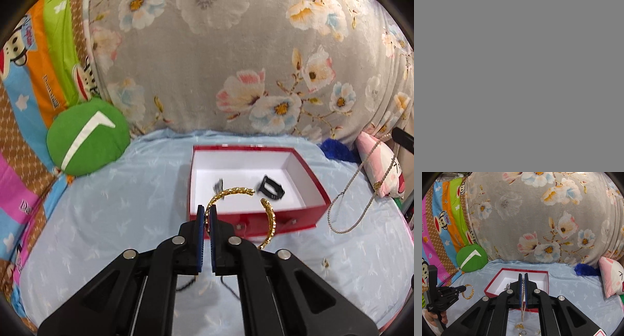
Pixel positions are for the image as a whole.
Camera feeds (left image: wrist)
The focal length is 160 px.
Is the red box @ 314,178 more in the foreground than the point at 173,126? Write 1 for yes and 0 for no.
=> 1
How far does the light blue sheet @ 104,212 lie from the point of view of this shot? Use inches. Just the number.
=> 14.1
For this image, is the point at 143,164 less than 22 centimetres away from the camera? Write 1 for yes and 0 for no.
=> 0
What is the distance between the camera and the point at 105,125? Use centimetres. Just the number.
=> 51.2
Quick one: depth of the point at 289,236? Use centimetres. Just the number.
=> 31.8
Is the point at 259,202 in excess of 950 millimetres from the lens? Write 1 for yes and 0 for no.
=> 0
